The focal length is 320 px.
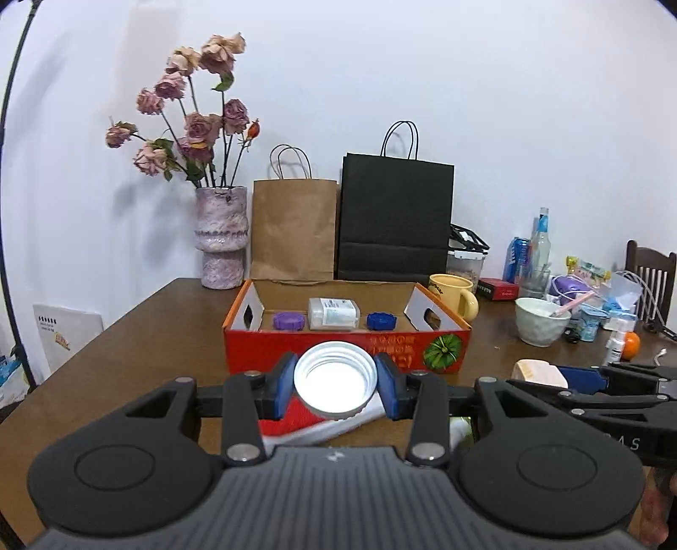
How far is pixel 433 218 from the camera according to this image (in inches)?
27.00

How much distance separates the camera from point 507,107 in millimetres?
710

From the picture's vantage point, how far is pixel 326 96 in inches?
27.66

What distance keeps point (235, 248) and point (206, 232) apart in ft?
0.256

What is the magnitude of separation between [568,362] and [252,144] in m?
0.850

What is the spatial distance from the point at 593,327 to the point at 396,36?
2.850 feet

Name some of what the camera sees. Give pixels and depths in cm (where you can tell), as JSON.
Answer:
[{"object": "red box", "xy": [282, 348]}, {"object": "white lid", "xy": [334, 380]}, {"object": "worktop", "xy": [140, 338], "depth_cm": 44.8}]

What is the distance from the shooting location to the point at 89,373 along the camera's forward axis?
328 millimetres

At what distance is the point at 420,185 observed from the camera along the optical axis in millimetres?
668

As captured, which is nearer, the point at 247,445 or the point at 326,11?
the point at 247,445

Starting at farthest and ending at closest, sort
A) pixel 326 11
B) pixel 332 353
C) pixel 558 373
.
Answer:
pixel 326 11, pixel 558 373, pixel 332 353

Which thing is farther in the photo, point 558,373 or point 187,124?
point 187,124

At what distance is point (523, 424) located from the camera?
6.2 centimetres

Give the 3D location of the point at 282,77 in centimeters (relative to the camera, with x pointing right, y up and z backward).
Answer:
(-14.2, 52.6, -68.2)

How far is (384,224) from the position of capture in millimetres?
690

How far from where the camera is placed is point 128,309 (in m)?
0.845

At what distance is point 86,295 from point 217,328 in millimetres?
711

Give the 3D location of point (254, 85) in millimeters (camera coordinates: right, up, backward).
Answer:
(-213, 509, -685)
